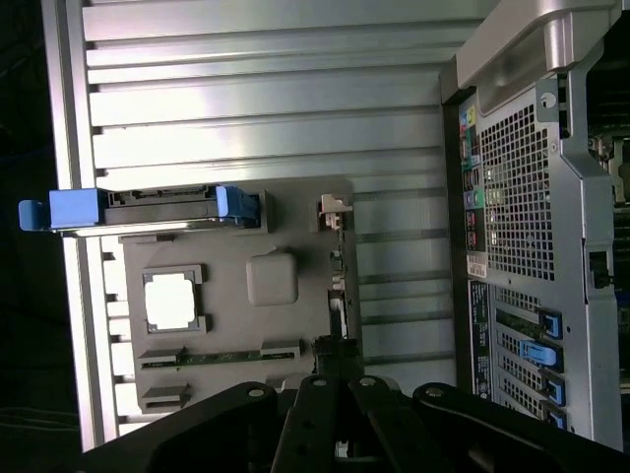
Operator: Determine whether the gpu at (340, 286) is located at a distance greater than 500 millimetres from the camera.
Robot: No
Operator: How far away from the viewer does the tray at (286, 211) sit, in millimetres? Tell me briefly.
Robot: Somewhere near 365 millimetres.
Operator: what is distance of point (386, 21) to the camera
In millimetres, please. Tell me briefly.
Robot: About 362 millimetres from the camera.
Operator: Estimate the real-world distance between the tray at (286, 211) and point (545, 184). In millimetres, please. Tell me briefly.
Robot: About 212 millimetres, straight-line.
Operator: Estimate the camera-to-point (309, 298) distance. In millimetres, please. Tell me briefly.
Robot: I'd estimate 368 millimetres.
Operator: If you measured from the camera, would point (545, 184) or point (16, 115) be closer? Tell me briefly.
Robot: Looks like point (545, 184).
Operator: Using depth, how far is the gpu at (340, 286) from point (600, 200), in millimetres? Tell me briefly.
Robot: Looks like 172 millimetres.
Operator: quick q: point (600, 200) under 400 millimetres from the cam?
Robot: Yes
